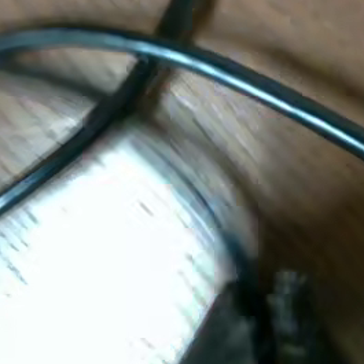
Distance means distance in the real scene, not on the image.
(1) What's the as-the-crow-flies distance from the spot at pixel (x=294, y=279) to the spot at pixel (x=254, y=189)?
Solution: 0.022 m
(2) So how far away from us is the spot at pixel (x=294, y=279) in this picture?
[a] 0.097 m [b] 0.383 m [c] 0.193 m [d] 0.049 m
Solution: [a] 0.097 m
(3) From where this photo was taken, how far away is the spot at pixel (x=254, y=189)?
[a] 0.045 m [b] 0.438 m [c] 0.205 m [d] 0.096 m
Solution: [d] 0.096 m
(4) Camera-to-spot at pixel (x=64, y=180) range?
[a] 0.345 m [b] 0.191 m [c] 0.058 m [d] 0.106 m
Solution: [d] 0.106 m
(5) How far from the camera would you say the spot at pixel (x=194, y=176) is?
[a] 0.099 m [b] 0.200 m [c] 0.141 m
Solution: [a] 0.099 m
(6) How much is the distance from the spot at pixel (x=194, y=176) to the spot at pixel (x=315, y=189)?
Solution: 0.026 m
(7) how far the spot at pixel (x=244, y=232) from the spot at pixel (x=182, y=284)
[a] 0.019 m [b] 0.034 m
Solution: [a] 0.019 m
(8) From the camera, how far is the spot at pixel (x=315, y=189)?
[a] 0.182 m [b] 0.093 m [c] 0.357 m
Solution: [b] 0.093 m
